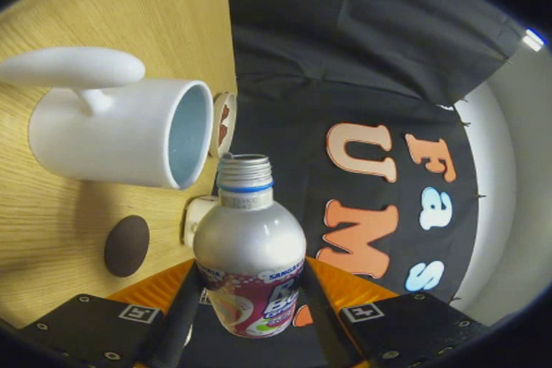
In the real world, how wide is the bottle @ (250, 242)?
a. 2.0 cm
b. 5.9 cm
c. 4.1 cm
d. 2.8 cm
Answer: b
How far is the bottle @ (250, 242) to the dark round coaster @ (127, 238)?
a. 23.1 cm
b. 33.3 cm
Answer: a
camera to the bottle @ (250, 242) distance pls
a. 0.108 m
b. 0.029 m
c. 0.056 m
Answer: a
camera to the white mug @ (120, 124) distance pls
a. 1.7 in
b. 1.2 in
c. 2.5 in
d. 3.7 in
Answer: d
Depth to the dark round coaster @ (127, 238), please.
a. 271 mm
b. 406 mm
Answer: a
